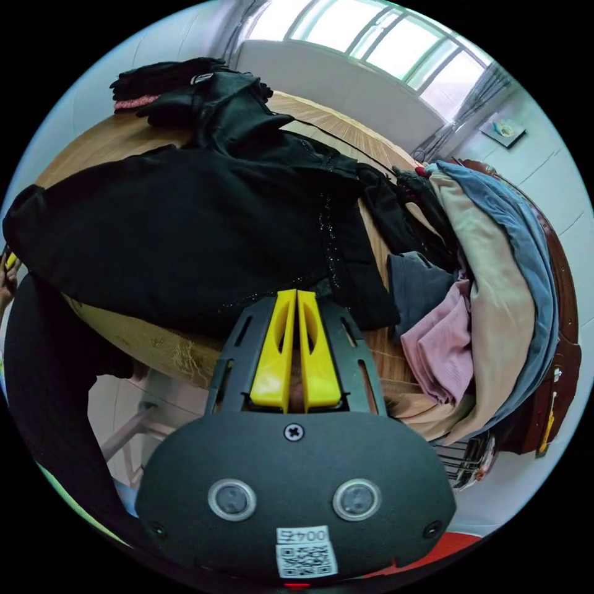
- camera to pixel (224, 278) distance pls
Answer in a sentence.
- In this image, the depth of pixel (224, 278) is roughly 14.8 cm.
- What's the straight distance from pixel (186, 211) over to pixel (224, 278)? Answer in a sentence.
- A string stretched from pixel (186, 211) to pixel (224, 278) would measure 9.3 cm.
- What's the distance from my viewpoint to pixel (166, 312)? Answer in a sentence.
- Pixel (166, 312) lies at roughly 12.4 cm from the camera.
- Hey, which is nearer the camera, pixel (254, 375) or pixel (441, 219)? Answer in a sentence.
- Measured from the camera, the closer of pixel (254, 375) and pixel (441, 219) is pixel (254, 375).
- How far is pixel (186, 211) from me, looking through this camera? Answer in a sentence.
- The distance between the camera and pixel (186, 211) comes out to 14.9 cm.
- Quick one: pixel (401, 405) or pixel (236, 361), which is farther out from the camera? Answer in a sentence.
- Between pixel (236, 361) and pixel (401, 405), the greater distance from the camera belongs to pixel (401, 405).
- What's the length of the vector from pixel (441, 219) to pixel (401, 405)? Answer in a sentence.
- As the crow flies, pixel (441, 219) to pixel (401, 405) is 43.3 cm.
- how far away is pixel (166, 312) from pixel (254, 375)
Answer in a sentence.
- Taking depth into account, pixel (254, 375) and pixel (166, 312) are 11.4 cm apart.
